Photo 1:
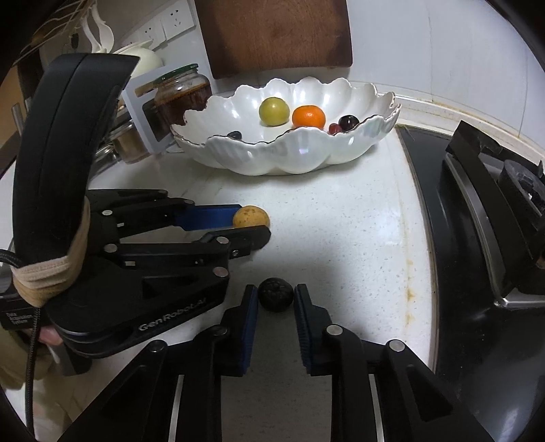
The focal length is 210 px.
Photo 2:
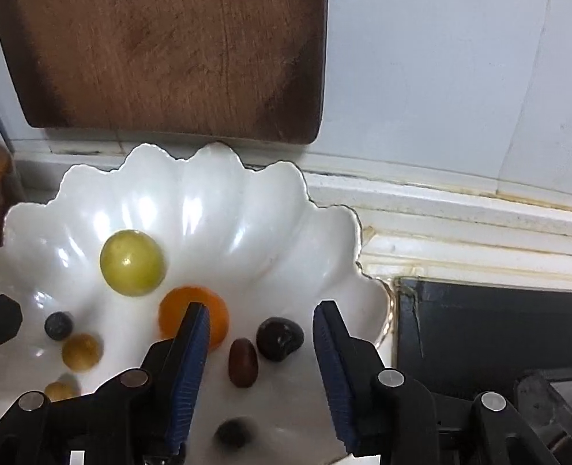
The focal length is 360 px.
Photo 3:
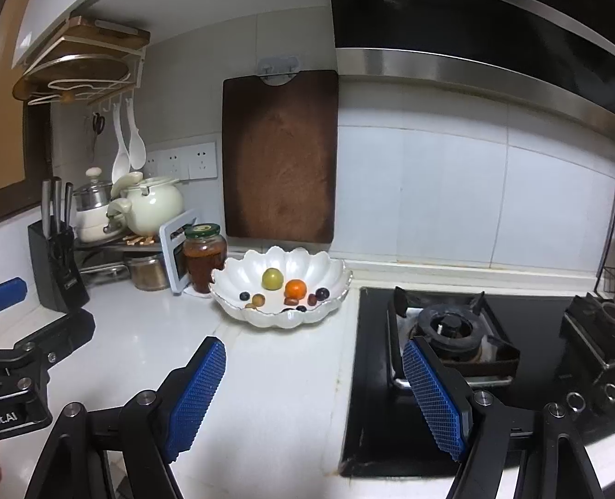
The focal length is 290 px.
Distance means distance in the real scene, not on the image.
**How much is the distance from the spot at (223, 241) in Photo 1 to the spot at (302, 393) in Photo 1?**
Roughly 9.7 cm

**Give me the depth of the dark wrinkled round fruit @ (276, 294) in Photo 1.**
Roughly 12.0 cm

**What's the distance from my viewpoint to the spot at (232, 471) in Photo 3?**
Roughly 23.9 cm

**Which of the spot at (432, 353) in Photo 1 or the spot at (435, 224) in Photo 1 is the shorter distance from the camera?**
The spot at (432, 353) in Photo 1

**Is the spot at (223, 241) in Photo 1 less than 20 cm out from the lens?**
Yes

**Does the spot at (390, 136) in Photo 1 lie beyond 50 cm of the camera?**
No

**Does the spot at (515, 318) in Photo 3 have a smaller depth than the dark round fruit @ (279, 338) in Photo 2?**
No

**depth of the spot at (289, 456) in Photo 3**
Roughly 26.3 cm

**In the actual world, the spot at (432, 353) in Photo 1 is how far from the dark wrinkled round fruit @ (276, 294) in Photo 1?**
Roughly 10.7 cm

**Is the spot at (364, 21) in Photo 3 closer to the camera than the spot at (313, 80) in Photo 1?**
No

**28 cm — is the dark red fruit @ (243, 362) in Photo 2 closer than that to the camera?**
Yes

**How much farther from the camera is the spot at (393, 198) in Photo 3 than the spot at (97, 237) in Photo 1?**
54.1 cm

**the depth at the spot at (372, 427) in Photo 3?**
Roughly 29.4 cm

